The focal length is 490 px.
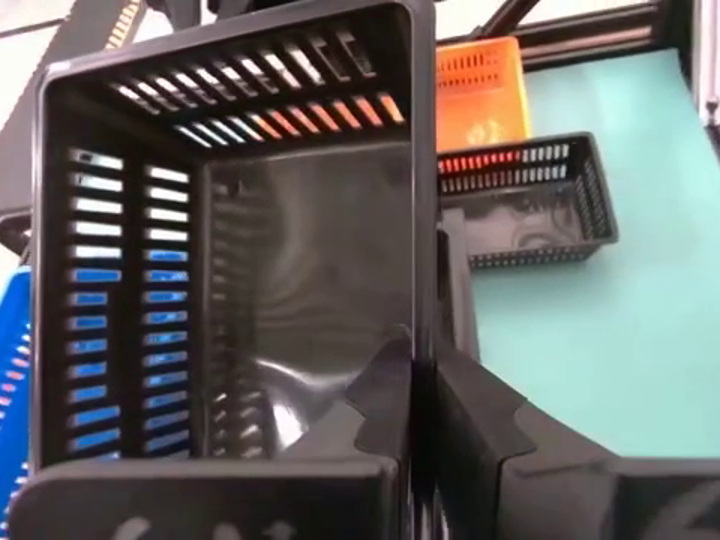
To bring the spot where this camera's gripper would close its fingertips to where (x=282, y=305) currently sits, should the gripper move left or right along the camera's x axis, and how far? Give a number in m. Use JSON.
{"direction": "left", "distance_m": 0.040}

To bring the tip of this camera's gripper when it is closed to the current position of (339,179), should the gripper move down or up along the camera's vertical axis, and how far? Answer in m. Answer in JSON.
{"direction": "up", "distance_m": 0.051}

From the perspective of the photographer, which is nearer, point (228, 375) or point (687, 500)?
point (687, 500)

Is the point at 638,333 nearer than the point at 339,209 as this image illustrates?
No

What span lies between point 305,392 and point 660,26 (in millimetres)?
556

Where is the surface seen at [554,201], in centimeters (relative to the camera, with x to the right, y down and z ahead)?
(18.0, -6.3, 44.5)

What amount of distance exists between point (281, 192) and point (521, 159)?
0.328 meters

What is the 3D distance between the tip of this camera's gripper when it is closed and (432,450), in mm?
23

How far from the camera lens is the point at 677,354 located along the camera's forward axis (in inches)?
14.09

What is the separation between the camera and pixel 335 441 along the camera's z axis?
0.062m

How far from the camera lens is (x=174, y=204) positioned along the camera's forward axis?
173 mm

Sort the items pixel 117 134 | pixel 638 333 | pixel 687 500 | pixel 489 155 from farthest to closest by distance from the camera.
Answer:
pixel 489 155 → pixel 638 333 → pixel 117 134 → pixel 687 500

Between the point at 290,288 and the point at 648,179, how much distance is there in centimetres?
40.7

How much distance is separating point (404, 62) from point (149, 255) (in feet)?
0.338

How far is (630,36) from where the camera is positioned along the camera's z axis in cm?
51.9

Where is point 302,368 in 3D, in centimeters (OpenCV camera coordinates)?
(-1.9, 3.3, 16.3)

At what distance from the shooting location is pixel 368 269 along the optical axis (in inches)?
6.20

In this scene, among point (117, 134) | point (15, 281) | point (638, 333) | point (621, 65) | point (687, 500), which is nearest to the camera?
point (687, 500)

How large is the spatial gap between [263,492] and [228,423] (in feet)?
0.475

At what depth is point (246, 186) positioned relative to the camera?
0.176m

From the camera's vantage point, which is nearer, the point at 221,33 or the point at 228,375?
the point at 221,33

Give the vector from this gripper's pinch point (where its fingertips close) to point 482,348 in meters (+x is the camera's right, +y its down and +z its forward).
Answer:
(0.088, 0.045, 0.290)

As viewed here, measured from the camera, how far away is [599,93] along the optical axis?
1.644 feet

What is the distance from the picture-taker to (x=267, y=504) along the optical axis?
1.41 inches

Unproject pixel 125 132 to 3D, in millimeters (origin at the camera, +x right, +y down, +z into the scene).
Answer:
(-75, -44, 157)

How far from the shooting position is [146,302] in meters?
0.162
